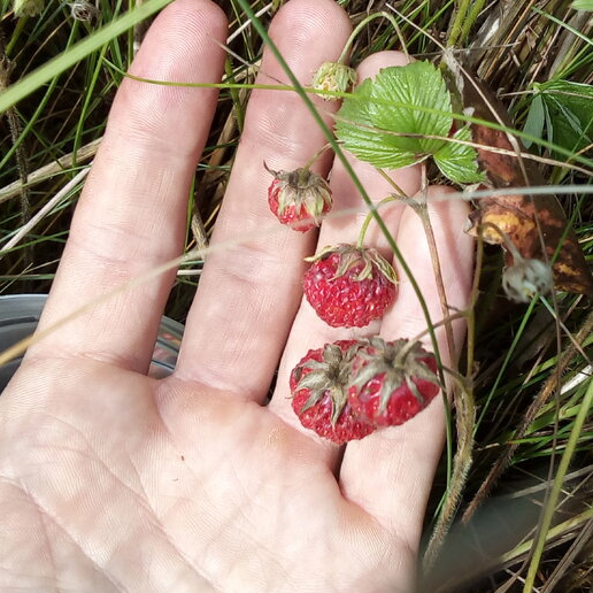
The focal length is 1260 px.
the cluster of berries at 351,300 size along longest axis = 5 centimetres
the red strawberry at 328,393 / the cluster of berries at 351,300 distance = 2 centimetres
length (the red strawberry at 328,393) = 2 centimetres
